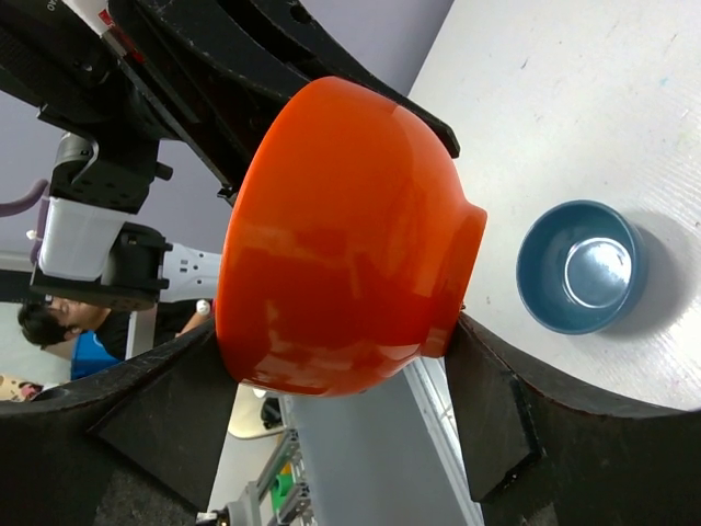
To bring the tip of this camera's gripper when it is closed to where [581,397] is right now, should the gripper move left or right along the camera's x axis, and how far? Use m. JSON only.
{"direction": "right", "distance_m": 0.043}

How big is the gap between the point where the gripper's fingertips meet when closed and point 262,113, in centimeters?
9.5

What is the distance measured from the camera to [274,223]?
4.03 inches

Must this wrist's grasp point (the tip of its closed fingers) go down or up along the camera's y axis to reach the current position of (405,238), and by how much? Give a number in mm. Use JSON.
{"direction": "up", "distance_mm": 24}

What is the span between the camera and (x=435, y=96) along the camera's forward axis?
2.164 ft

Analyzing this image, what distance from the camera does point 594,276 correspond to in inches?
15.40

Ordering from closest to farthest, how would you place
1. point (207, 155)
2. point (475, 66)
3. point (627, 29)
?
point (207, 155), point (627, 29), point (475, 66)

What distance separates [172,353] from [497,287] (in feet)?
1.471

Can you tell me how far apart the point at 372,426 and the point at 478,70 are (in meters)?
0.553

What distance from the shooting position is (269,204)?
10.2 centimetres

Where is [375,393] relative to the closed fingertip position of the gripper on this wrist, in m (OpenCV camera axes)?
(0.031, 0.197, 0.547)

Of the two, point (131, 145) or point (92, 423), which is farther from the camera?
point (131, 145)

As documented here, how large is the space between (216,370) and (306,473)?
877 millimetres

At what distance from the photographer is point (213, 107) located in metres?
0.173

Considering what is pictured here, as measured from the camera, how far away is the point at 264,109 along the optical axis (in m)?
0.182

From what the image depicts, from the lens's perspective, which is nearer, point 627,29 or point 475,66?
point 627,29

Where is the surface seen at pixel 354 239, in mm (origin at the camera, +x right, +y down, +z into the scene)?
(-1, -5, 106)

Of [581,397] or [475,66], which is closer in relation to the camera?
[581,397]

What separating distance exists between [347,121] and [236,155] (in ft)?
0.349

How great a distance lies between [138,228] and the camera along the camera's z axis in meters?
0.488

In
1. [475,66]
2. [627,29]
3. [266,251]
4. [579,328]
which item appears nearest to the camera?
[266,251]

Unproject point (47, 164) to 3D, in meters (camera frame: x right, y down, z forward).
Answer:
(-0.526, -0.162, 0.720)

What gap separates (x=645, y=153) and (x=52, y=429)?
0.440 meters

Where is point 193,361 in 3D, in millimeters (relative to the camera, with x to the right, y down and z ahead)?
(-40, 24, 103)

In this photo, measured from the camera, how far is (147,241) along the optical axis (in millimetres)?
488

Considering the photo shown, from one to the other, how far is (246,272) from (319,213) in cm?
2.3

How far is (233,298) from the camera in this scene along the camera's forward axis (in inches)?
4.24
